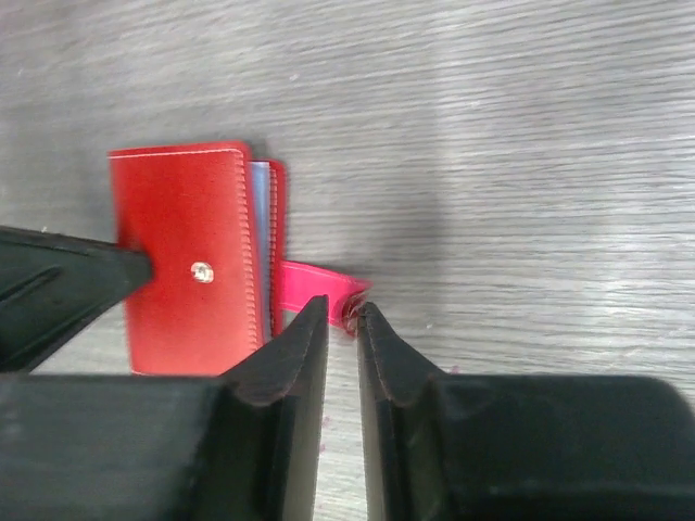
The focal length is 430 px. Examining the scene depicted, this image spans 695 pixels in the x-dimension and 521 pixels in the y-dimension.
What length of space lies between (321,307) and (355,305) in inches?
1.37

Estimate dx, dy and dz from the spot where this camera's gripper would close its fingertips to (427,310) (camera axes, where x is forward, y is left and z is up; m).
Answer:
(0.017, -0.033, -0.002)

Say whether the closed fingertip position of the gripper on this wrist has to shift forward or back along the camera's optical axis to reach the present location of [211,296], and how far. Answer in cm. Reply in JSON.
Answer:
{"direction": "forward", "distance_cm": 2.5}

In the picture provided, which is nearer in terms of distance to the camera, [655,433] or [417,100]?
[655,433]

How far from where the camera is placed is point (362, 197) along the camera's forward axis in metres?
0.166

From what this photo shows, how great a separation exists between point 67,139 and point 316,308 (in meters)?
0.162

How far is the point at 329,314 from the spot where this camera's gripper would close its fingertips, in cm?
2.3

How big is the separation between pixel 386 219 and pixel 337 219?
20 mm

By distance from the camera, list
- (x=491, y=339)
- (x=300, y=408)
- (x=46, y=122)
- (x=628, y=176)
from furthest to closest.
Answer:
(x=46, y=122) → (x=491, y=339) → (x=628, y=176) → (x=300, y=408)

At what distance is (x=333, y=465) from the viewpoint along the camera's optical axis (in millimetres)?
194

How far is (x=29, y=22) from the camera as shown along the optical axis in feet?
0.651

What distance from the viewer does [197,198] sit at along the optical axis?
167 mm

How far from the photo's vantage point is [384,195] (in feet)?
0.534

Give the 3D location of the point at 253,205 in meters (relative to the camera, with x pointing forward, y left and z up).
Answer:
(0.164, 0.037, 0.021)

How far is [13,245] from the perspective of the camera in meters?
0.145

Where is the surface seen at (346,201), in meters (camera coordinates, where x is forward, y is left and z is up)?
(0.168, 0.001, 0.023)

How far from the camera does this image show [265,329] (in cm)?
17.3

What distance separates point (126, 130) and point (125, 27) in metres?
0.043

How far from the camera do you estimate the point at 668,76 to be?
129mm

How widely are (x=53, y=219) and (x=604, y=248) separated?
0.251 meters

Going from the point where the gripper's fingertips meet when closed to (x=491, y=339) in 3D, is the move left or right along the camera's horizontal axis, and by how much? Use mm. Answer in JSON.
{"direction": "right", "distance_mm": 57}

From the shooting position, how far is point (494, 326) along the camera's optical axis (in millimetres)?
160

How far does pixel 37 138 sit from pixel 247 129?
0.120 m

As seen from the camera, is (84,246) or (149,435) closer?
(149,435)

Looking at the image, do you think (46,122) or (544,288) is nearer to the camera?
(544,288)

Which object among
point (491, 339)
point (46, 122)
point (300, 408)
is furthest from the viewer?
point (46, 122)

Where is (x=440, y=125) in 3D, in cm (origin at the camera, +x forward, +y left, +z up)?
(15.2, -3.3, 4.8)
